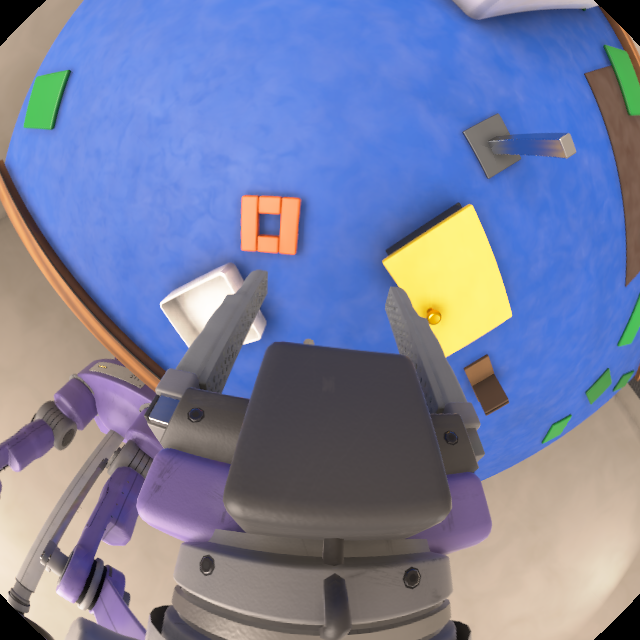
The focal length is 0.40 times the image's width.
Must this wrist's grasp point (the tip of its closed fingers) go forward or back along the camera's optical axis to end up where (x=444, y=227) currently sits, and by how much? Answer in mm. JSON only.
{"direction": "forward", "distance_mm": 81}

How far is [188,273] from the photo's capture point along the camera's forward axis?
0.338 metres

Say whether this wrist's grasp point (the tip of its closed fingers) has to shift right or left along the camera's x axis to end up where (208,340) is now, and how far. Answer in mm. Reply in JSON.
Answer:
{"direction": "left", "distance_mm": 50}

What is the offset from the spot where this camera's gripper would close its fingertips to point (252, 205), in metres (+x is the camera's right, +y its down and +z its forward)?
(-0.086, -0.116, 0.107)

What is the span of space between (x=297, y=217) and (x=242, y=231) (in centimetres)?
7.1

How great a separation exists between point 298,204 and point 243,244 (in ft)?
0.283

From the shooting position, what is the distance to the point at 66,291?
0.330 metres

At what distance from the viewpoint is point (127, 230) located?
29.9cm

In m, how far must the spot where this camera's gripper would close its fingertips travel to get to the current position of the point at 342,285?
0.176

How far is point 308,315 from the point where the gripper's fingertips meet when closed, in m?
0.203

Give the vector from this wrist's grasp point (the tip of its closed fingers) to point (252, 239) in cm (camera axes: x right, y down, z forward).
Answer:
(-8.9, -8.0, 13.0)

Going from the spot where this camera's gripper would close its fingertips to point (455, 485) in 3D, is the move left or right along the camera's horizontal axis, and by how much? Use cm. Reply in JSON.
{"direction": "right", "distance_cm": 2.6}

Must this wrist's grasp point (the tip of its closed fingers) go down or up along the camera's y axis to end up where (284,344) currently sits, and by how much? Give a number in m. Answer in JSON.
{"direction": "down", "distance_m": 0.025}

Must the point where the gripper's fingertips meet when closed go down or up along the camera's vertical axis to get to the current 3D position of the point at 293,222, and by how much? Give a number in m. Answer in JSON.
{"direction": "up", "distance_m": 0.095}

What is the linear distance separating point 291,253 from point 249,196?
0.290 feet

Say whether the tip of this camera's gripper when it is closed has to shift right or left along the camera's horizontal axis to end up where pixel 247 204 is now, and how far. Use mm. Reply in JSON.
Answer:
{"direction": "left", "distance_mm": 92}

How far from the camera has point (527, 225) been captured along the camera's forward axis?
0.266 meters

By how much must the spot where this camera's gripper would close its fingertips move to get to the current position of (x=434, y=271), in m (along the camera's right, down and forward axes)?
(0.132, -0.037, 0.111)

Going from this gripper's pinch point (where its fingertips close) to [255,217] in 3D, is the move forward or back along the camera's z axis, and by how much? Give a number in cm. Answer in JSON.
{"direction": "forward", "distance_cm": 11.5}

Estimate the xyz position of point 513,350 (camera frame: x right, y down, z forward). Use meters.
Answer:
(0.374, 0.059, 0.388)
